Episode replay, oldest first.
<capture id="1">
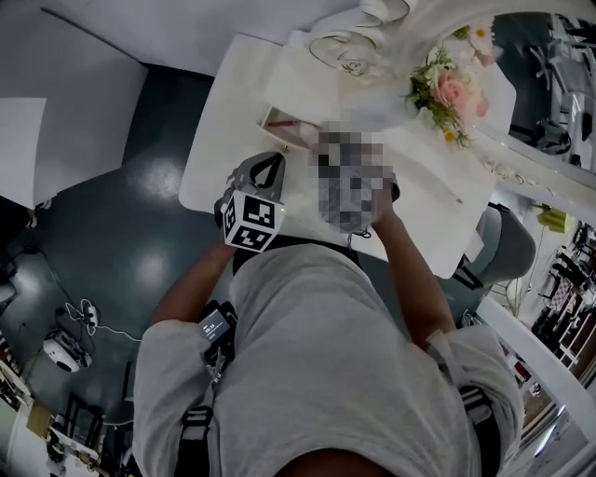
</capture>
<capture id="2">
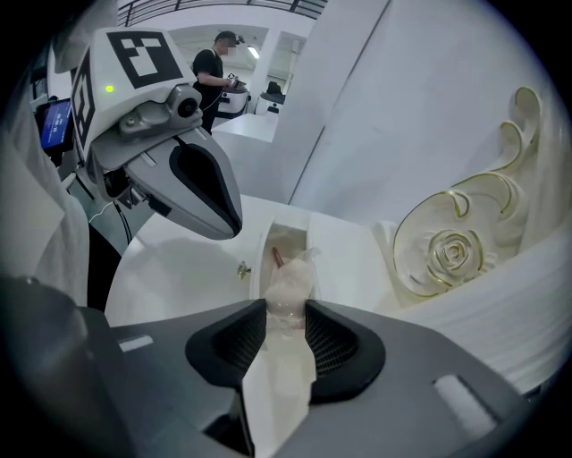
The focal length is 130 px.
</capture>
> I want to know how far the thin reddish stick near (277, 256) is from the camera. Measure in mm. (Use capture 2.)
217 mm
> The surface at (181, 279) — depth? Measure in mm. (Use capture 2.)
163 mm
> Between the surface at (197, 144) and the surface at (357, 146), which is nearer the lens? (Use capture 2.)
the surface at (197, 144)
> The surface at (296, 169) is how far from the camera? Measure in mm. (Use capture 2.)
831 mm
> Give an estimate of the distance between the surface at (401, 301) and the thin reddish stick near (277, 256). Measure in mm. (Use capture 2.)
198 mm
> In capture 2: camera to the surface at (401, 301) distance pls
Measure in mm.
139 mm
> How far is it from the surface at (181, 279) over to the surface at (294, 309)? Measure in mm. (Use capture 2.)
171 mm
